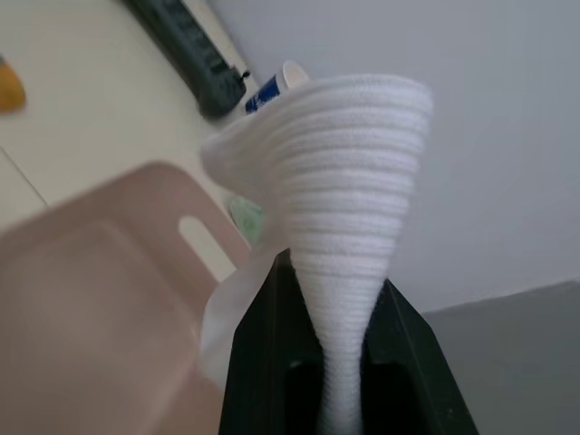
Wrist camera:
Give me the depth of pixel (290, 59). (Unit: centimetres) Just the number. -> 56.5
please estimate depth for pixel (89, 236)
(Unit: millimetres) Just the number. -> 261
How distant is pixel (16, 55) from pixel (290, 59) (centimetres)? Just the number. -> 38.0
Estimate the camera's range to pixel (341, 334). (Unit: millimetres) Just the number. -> 58
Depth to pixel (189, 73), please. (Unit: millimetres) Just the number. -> 420
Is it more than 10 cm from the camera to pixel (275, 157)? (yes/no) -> No
